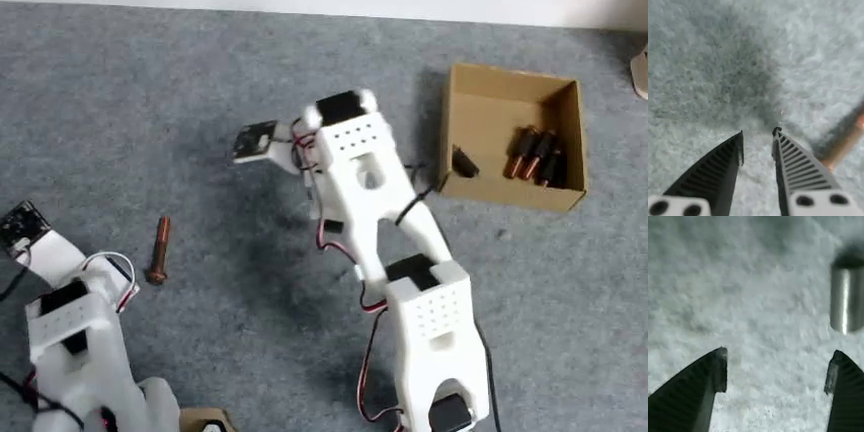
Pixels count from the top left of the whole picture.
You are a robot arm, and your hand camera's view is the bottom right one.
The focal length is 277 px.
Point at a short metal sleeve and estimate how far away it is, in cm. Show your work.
Pixel: (849, 295)
Opposite edges: (850, 256), (850, 332)
Size in the image = 332 - 256 = 76 px
Actual size ~ 3.8 cm
Depth = focal length * actual size / size in the image = 277 * 3.8 / 76 = 13.8 cm
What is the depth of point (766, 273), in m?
0.15
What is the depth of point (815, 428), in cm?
20.0
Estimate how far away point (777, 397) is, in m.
0.19
